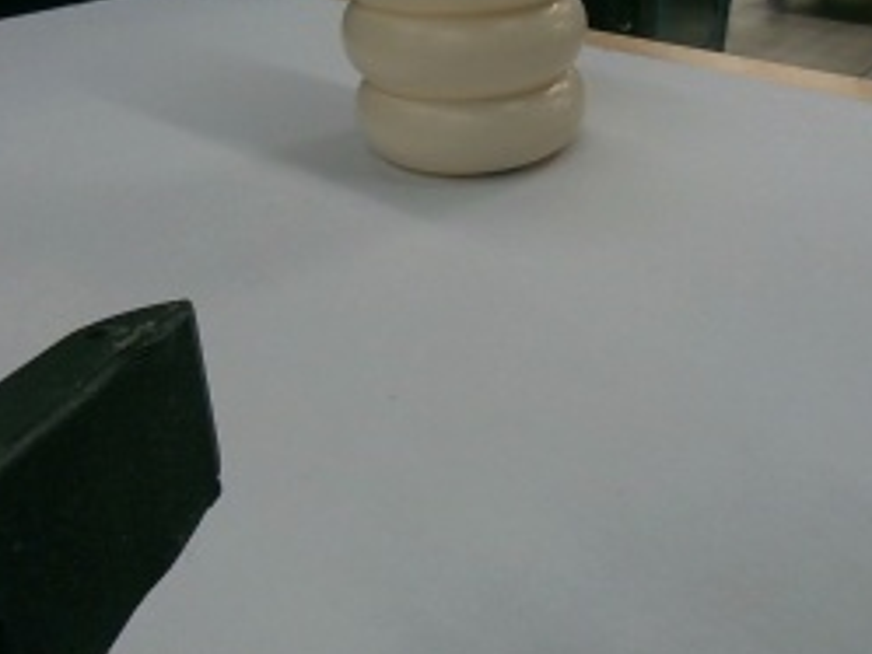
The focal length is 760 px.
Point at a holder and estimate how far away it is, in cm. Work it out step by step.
Position in the image: (467, 43)
Opposite edges: (344, 47), (579, 47)
Span in the image = 579 - 344 = 235 px
Real span ≈ 9.5 cm
Distance from the camera = focal length · real span / span in the image = 760 · 9.5 / 235 = 30.7 cm
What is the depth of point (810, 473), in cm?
18.5
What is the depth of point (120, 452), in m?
0.070
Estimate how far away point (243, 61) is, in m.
0.465
